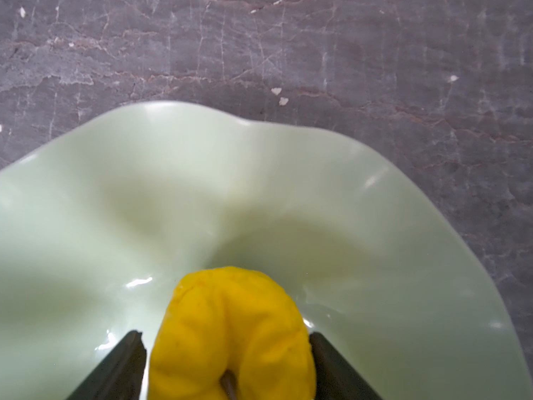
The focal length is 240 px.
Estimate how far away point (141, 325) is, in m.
0.129
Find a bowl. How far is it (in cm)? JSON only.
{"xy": [50, 261], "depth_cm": 10.2}
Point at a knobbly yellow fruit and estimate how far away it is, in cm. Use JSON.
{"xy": [231, 325], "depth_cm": 8.0}
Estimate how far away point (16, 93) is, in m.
0.142
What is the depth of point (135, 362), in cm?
8.5
